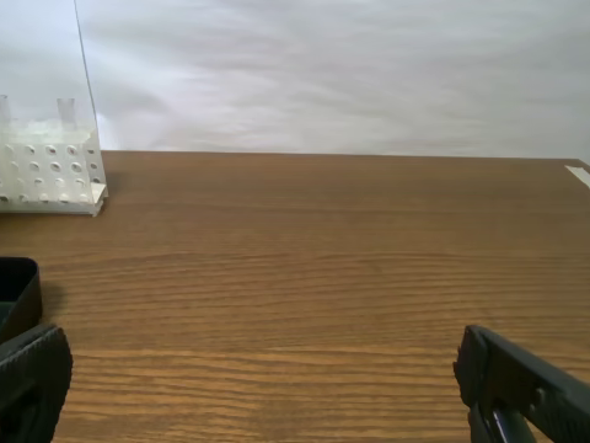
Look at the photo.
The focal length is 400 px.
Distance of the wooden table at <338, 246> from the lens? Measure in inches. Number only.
16.9
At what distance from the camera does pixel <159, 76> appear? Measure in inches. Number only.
21.7
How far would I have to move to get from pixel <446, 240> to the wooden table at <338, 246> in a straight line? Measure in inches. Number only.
4.9
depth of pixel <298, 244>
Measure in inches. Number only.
16.9
